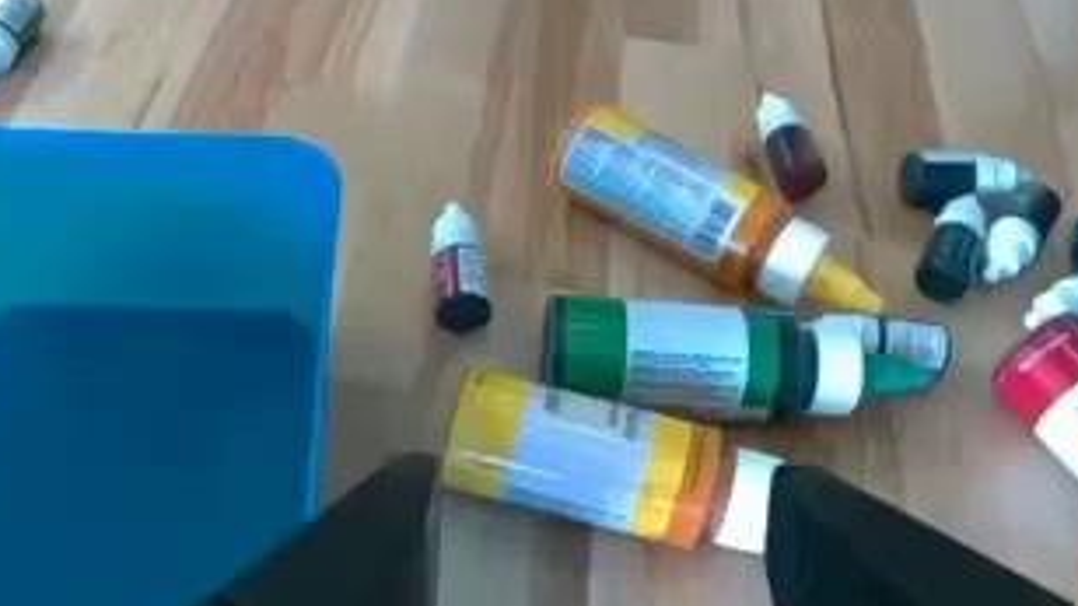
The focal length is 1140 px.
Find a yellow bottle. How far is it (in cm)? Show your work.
Location: (705, 211)
Endpoints: (562, 144), (884, 306)
Apparent size = sqrt((884 - 562)^2 + (306 - 144)^2) = 360 px
Real size: about 12.2 cm
Distance from the camera = focal length * real size / apparent size = 1140 * 12.2 / 360 = 38.6 cm
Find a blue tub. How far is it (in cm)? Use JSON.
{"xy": [36, 453], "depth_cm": 32.5}
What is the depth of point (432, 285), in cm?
38.2
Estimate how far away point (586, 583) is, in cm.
31.9
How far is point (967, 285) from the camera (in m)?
0.392
